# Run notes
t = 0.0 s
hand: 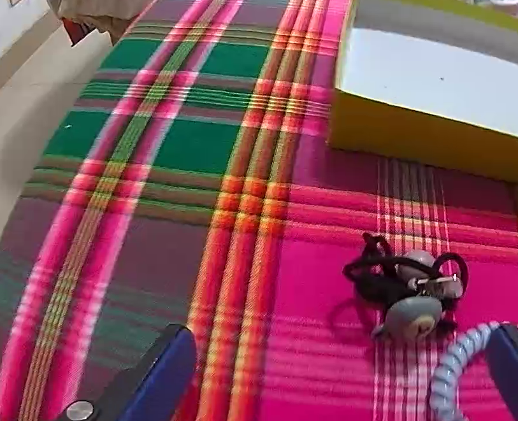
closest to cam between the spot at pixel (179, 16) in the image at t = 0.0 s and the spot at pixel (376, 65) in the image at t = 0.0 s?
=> The spot at pixel (376, 65) in the image at t = 0.0 s is in front.
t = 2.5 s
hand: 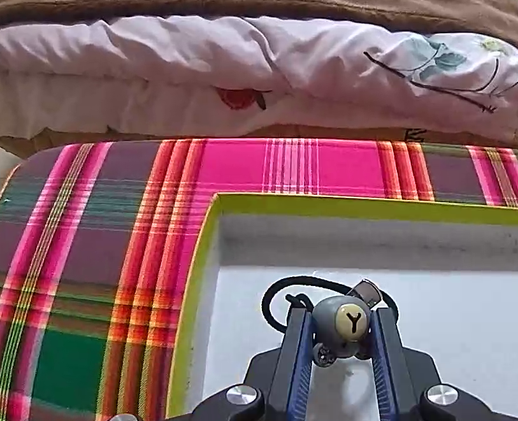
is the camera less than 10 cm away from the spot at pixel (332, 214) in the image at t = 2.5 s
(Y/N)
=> N
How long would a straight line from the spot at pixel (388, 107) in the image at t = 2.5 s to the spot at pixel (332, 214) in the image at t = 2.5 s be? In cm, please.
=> The distance is about 34.0 cm.
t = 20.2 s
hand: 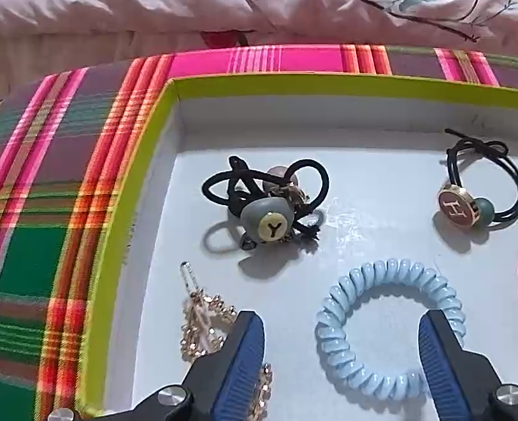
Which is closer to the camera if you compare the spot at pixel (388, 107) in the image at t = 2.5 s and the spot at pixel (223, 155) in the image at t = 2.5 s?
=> The spot at pixel (223, 155) in the image at t = 2.5 s is the nearer one.
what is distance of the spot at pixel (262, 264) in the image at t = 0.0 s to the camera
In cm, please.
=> 15.2 cm or so.
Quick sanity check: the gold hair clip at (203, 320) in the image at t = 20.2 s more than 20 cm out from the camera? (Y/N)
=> N
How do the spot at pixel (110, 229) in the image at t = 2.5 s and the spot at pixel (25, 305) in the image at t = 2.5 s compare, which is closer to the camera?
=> The spot at pixel (25, 305) in the image at t = 2.5 s is nearer.
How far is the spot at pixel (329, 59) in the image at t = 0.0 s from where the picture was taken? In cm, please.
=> 23.3 cm, roughly.
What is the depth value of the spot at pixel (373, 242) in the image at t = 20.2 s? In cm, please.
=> It's 15.6 cm away.
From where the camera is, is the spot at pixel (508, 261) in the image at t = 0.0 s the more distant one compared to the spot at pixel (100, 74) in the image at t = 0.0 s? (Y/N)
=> N
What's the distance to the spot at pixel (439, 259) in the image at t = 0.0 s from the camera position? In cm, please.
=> It's about 13.0 cm away.
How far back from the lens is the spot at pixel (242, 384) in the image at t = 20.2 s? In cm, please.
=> Maybe 9.7 cm.
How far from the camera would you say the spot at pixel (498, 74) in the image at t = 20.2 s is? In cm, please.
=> 22.2 cm or so.
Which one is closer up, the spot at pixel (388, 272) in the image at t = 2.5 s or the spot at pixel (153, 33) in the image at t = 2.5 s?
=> The spot at pixel (388, 272) in the image at t = 2.5 s, I think.
